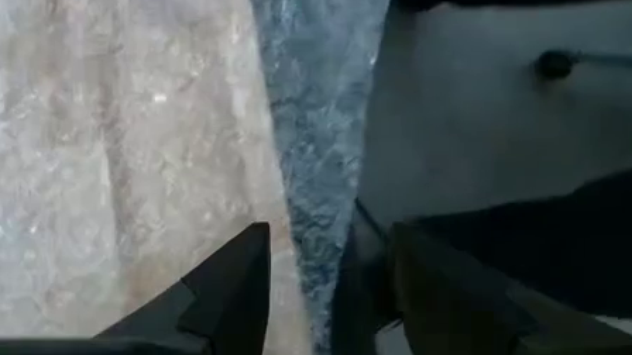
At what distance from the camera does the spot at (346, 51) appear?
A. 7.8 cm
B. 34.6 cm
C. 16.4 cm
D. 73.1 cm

C

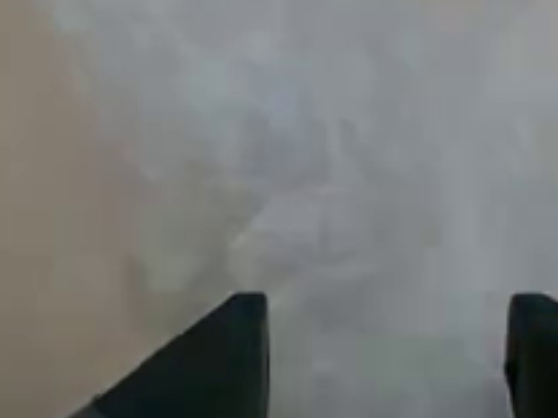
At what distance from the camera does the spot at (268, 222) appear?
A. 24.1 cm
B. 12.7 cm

B

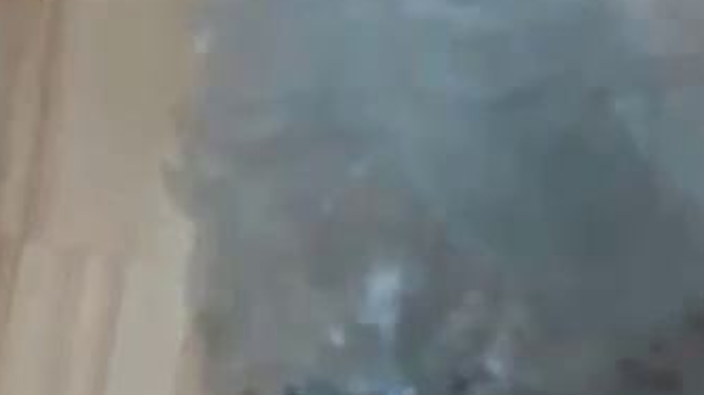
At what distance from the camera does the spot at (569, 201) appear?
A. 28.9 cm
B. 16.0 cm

B

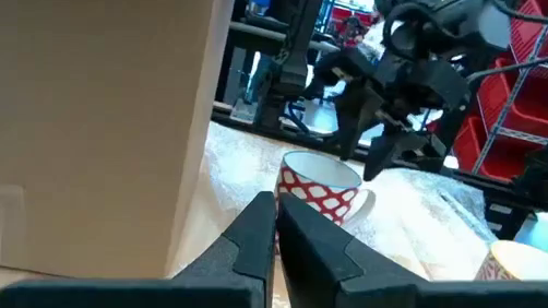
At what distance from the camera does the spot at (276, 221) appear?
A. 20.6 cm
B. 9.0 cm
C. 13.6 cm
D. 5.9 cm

B

